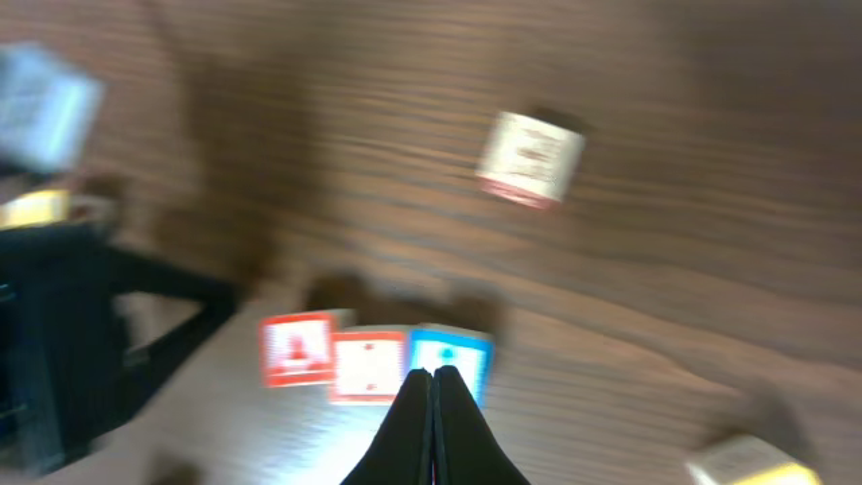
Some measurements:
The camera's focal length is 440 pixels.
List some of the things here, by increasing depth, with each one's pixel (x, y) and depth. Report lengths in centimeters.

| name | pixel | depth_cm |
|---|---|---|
| blue block | [472, 353] | 17.7 |
| white block | [527, 160] | 18.2 |

